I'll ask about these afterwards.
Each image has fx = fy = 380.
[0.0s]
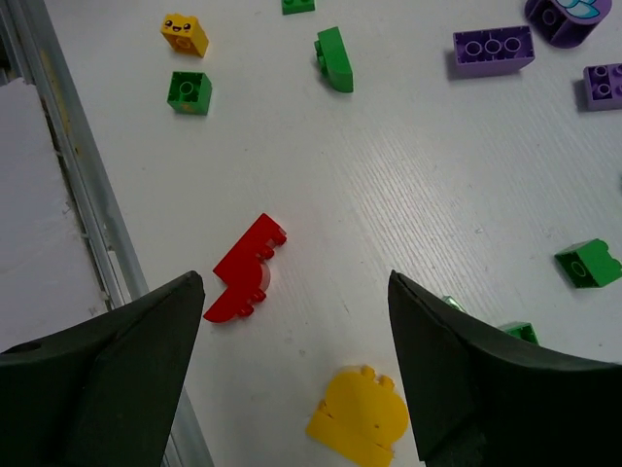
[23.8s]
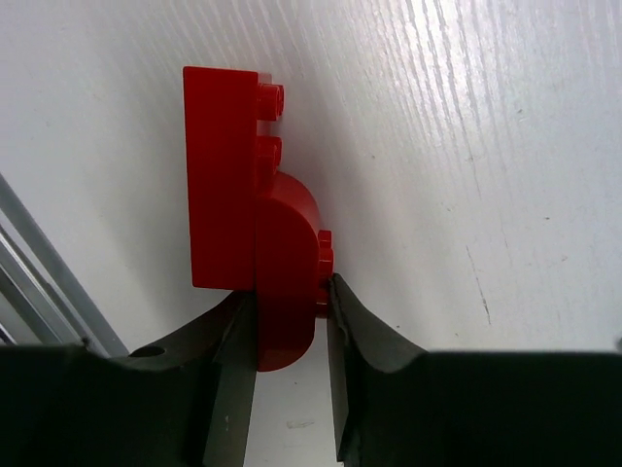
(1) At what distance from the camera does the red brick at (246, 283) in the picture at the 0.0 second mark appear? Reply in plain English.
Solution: The camera is 30.7 cm from the red brick at (246, 283) in the picture at the 0.0 second mark.
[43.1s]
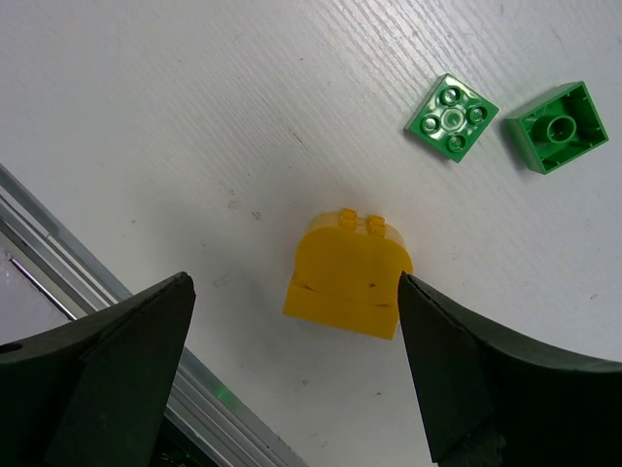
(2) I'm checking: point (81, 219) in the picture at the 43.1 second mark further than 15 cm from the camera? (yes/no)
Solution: Yes
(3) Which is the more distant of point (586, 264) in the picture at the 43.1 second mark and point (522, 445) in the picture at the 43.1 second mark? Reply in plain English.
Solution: Point (586, 264) in the picture at the 43.1 second mark lies farther out.
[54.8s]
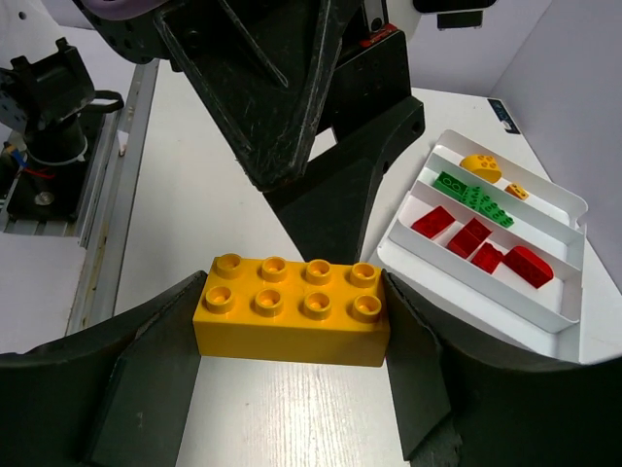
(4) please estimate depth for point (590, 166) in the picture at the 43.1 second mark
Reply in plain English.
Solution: About 20.4 cm from the camera.
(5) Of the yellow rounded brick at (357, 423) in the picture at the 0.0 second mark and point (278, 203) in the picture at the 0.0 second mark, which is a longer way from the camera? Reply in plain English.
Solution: I'd go with point (278, 203) in the picture at the 0.0 second mark.
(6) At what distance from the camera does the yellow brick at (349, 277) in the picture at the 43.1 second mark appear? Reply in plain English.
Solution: Maybe 20.5 cm.
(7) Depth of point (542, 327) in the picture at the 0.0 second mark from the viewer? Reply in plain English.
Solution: That's 30.1 cm.
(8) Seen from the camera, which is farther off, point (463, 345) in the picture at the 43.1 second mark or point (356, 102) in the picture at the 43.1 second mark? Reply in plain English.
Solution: Point (356, 102) in the picture at the 43.1 second mark.
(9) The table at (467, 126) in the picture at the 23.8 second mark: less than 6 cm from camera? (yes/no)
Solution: No
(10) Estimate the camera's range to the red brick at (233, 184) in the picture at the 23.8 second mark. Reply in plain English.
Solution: 10.9 cm.
